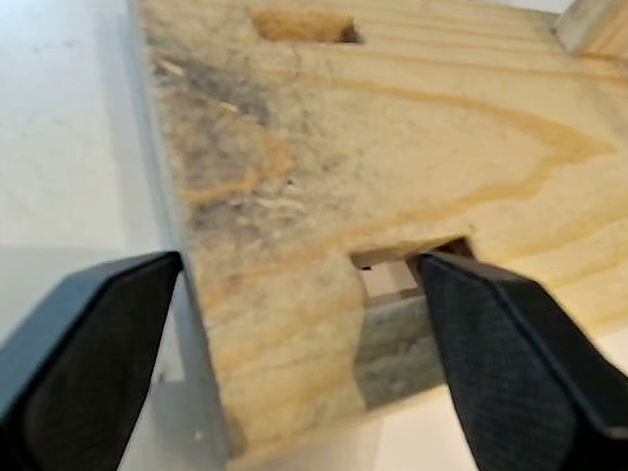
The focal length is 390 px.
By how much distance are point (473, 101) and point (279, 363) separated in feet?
0.384

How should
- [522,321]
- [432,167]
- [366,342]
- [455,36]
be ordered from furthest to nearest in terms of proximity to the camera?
[455,36] → [432,167] → [366,342] → [522,321]

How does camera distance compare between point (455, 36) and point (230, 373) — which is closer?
point (230, 373)

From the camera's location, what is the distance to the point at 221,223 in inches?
3.61

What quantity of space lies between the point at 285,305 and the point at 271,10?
4.14 inches

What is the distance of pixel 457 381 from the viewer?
0.081m

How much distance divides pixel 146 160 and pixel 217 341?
0.075 m

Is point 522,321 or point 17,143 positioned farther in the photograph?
point 17,143

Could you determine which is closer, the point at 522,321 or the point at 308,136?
the point at 522,321

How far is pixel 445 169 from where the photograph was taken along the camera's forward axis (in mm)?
123

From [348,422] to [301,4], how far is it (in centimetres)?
13.7

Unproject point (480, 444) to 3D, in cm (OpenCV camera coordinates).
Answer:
(3.0, 3.8, 7.2)

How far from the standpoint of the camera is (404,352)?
0.092 meters

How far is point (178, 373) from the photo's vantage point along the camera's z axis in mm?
100

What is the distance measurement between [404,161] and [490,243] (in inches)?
1.33

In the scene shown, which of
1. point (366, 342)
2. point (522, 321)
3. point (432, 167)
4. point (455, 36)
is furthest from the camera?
point (455, 36)

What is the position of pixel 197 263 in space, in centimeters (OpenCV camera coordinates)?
(-2.6, 0.6, 8.6)

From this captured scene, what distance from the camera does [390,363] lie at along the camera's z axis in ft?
0.293

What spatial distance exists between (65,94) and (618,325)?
0.612 feet

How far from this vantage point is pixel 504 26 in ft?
0.605

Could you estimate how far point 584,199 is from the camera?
139 millimetres

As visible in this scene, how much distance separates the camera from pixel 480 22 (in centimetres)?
18.0

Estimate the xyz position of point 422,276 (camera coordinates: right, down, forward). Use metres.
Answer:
(0.026, 0.010, 0.097)
